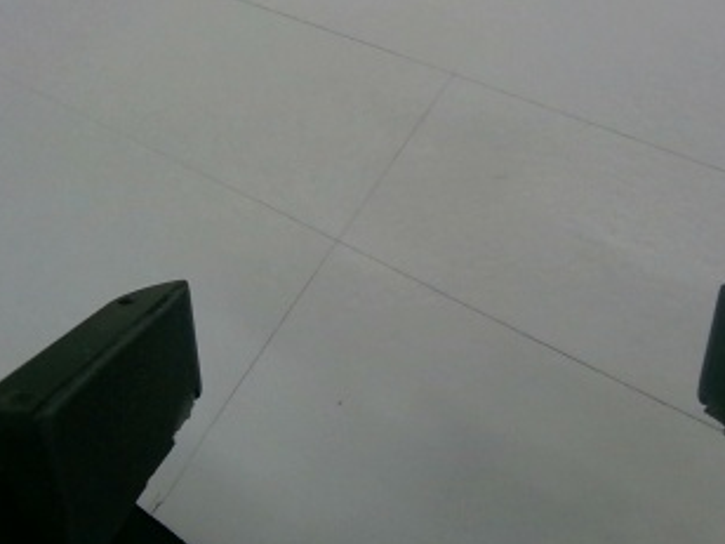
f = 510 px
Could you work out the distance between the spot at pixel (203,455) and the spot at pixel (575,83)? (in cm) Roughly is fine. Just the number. 20
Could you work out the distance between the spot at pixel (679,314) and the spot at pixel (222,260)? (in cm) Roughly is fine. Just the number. 16
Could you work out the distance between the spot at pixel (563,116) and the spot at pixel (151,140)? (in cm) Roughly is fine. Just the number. 18
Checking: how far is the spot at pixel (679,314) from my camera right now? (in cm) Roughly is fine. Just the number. 16
